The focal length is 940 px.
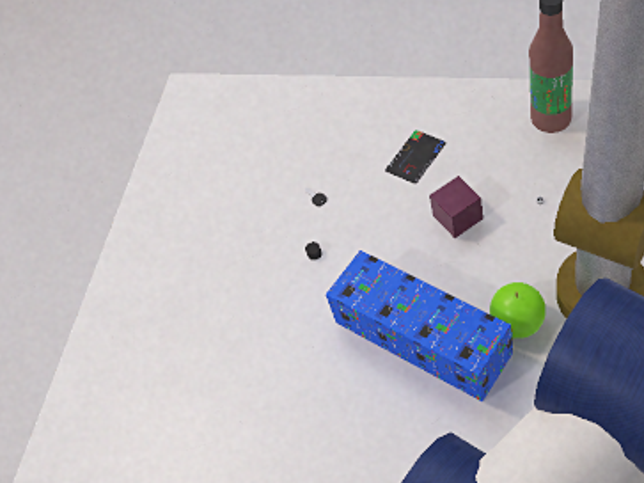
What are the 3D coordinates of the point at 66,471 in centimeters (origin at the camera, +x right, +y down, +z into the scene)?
(-29.1, 26.6, 117.4)

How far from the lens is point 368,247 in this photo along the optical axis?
1.264 m

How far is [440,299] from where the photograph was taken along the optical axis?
111.4 cm

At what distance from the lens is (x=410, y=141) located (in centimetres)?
135.2

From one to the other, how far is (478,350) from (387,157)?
1.252ft

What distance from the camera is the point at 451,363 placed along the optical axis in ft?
3.515

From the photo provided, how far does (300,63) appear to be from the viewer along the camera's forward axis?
2401mm

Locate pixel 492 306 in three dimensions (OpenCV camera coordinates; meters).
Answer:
(0.206, 0.079, 1.122)

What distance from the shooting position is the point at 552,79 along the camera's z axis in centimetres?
122.0

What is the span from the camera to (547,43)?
3.880 feet

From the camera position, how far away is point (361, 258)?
3.836 ft

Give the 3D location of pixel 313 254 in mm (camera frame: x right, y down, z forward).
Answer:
(-9, 17, 1259)

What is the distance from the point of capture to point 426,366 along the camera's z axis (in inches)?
44.49
